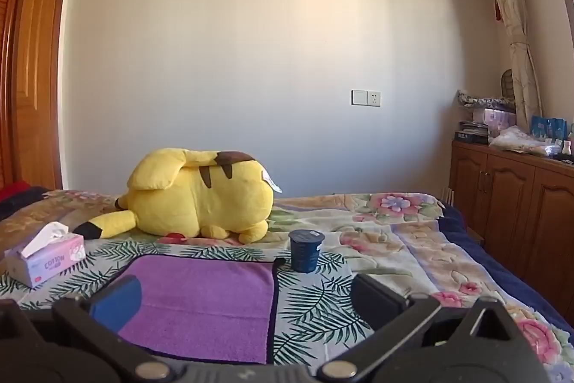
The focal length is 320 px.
> If a cloth is pulled across the picture starting from the right edge, which gets covered first: the yellow plush toy or the dark blue cup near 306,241?
the dark blue cup
> In the picture, if the dark blue cup slid a little to the left, would the sideways gap between the dark blue cup and the yellow plush toy widen?
no
> Which side of centre, left or right, is the only one the glossy cardboard tissue box near 65,251 is absent from?
right
